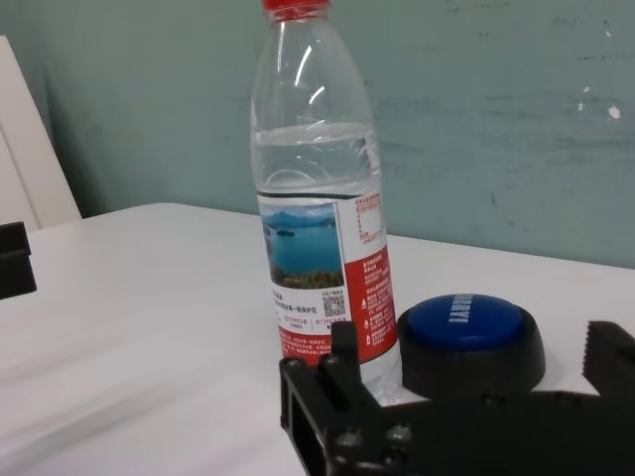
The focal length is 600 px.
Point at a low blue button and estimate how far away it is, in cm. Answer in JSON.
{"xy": [454, 321], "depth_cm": 33.1}
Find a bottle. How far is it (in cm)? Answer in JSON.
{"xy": [316, 169], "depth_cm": 27.3}
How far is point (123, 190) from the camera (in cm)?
110.1
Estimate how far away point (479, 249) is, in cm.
57.2
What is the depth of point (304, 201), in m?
0.274
